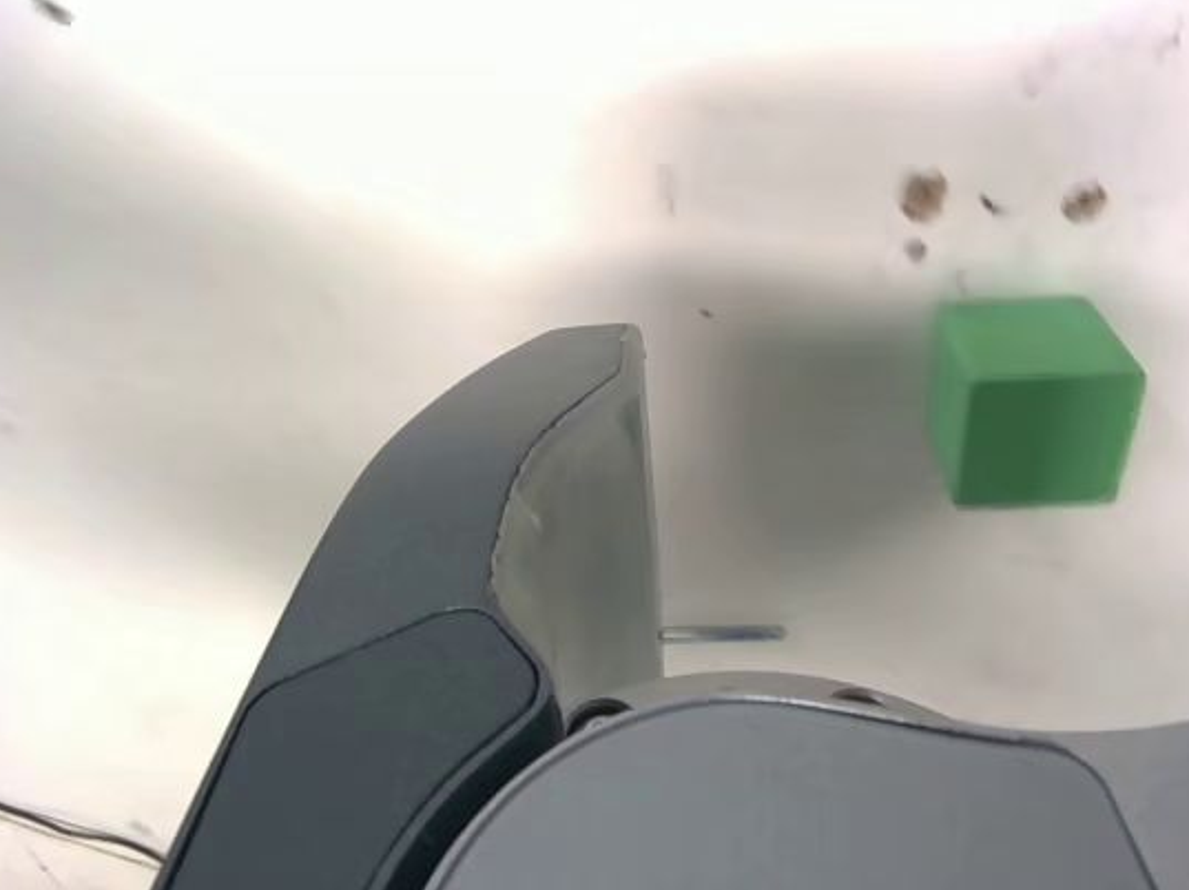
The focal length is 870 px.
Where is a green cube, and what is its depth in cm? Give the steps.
Pixel: (1030, 401)
Edges: (1038, 297), (1038, 505)
Span in pixels = 505 - 297 = 208 px
Actual span ≈ 5.4 cm
Distance from the camera = focal length * actual span / span in pixels = 870 * 5.4 / 208 = 22.6 cm
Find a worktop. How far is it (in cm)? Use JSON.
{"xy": [262, 145], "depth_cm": 22.1}
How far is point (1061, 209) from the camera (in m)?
0.215
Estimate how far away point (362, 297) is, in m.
0.245
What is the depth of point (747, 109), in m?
0.208
